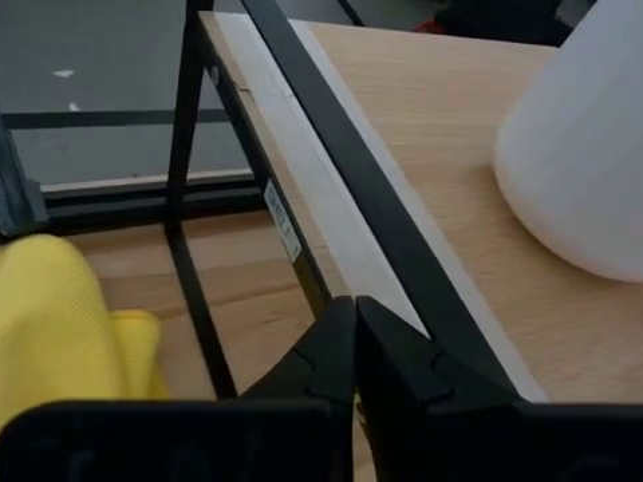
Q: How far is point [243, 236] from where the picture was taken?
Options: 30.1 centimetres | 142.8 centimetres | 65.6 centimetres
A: 30.1 centimetres
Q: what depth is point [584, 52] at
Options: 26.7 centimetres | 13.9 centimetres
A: 13.9 centimetres
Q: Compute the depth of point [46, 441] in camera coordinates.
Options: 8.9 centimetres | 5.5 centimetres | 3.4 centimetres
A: 3.4 centimetres
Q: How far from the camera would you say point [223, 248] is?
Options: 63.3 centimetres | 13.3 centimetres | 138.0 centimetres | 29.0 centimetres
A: 29.0 centimetres
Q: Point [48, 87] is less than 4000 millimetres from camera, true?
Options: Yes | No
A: Yes
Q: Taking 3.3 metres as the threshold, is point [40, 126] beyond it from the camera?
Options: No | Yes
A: No
